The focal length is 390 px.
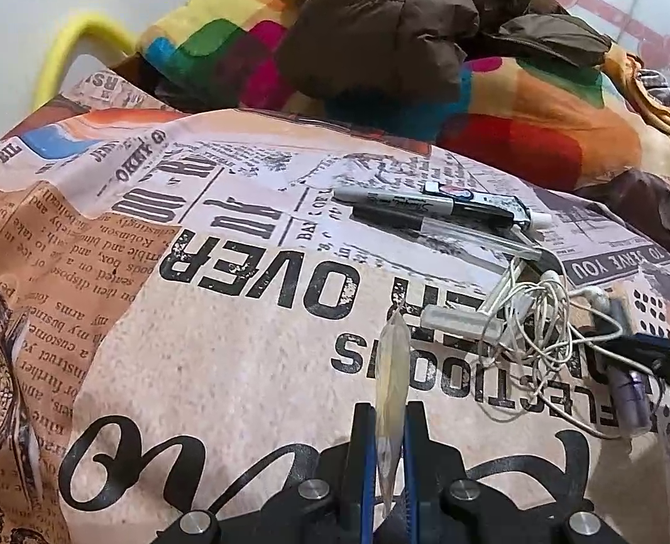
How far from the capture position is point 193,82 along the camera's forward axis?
0.529 meters

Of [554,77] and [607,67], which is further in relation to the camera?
[607,67]

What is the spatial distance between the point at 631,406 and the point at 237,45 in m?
0.641

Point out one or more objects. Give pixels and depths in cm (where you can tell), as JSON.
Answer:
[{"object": "thin clear plastic wrapper", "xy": [392, 365]}, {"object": "brown jacket", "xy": [391, 20], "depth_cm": 29.5}, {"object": "small tube", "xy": [485, 205], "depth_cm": 26.6}, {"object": "newspaper-print bedcover", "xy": [240, 391], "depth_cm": 17.0}]

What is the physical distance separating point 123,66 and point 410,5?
48.9 cm

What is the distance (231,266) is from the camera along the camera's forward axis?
0.224 m

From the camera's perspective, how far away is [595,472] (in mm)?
148

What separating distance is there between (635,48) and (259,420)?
7.650 ft

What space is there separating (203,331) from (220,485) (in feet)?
0.257

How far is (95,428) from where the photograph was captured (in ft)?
0.496

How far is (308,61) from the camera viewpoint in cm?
35.8

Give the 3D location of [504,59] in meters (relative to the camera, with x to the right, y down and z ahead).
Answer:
(0.196, -0.273, 0.395)

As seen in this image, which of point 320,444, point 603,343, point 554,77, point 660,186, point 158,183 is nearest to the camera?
point 320,444

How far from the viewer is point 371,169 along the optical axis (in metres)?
0.307

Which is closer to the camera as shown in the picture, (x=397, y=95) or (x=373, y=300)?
(x=373, y=300)

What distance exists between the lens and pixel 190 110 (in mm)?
560

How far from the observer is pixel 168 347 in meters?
0.182

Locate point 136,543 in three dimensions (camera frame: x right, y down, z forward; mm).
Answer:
(-103, 124, 134)
